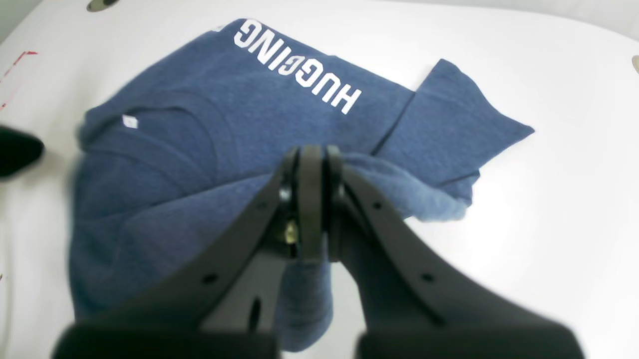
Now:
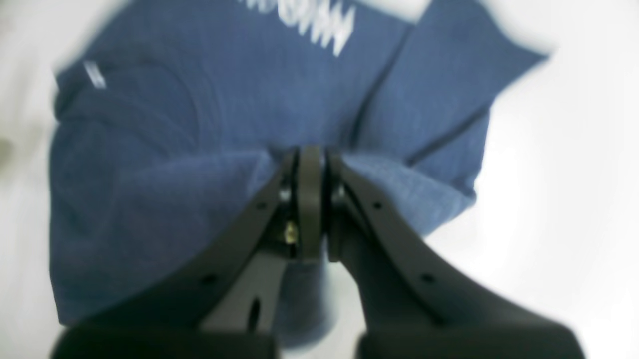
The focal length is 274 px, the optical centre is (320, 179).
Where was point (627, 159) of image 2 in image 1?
[599, 226]
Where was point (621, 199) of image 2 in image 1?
[594, 262]
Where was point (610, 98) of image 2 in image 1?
[584, 169]
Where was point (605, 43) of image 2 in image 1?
[579, 119]
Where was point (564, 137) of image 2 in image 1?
[543, 202]
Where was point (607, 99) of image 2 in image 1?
[580, 170]
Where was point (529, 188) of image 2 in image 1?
[512, 247]
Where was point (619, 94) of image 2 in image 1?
[591, 166]
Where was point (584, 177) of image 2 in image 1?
[560, 240]
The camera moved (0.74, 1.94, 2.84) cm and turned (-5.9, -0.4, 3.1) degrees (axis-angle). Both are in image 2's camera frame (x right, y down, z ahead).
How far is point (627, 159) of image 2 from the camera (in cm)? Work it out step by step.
Match in image 1: (599, 226)
Lens distortion: too large to triangulate
Depth by eye ≈ 21.7 cm
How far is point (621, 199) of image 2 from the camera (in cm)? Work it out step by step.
Match in image 1: (594, 262)
Lens distortion: too large to triangulate
Depth by eye ≈ 20.8 cm
